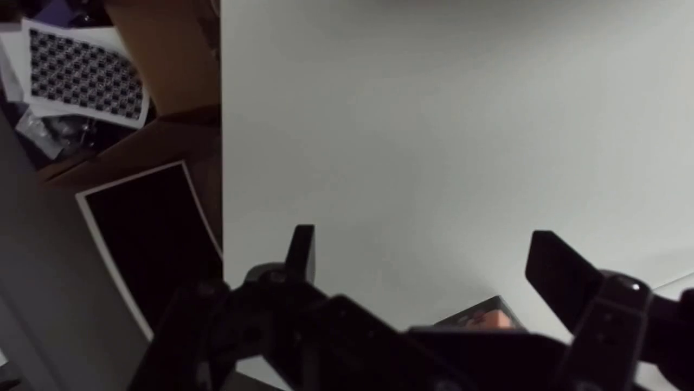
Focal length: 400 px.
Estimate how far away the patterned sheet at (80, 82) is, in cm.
111.8
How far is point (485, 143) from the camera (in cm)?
53.1
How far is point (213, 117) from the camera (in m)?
1.354
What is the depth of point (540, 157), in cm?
51.4
